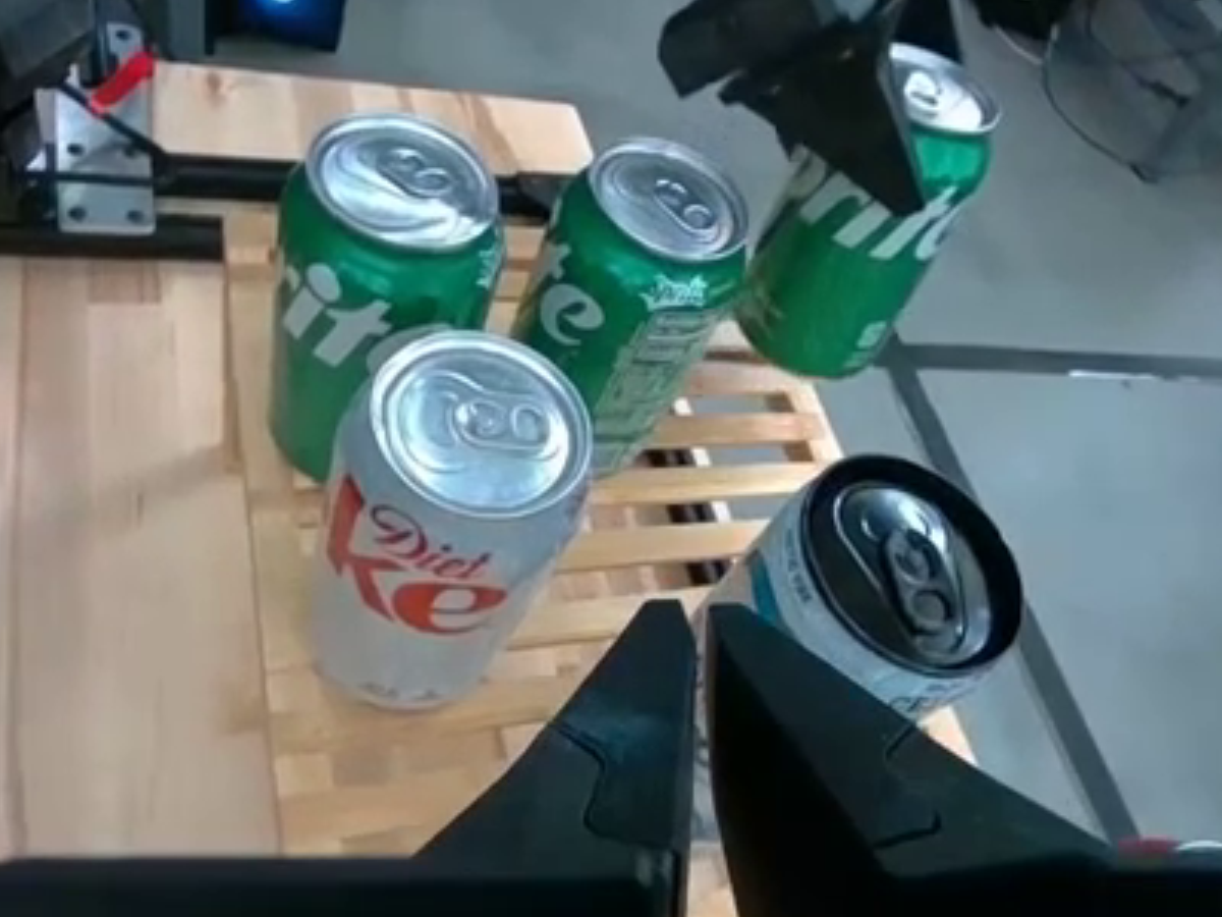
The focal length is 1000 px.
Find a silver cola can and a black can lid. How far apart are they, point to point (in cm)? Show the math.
Silver cola can: at (456, 490), depth ≈ 22.7 cm
Black can lid: at (918, 579), depth ≈ 21.0 cm
Difference across the image ≈ 10.2 cm
Depth difference = 22.7 - 21.0 = 1.7 cm
Distance = √(difference across the image² + depth difference²) = √(10.2² + 1.7²) = 10.3 cm
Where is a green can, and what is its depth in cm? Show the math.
Position in the image: (389, 212)
Edge pixels: (275, 292), (489, 302)
Apparent size = √((489 - 275)² + (302 - 292)²) = 214 px
Actual size ≈ 6.0 cm
Distance = focal length · actual size / apparent size = 1000 · 6.0 / 214 = 28.0 cm
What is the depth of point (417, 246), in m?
0.262
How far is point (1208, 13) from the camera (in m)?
3.065
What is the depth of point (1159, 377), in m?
2.381
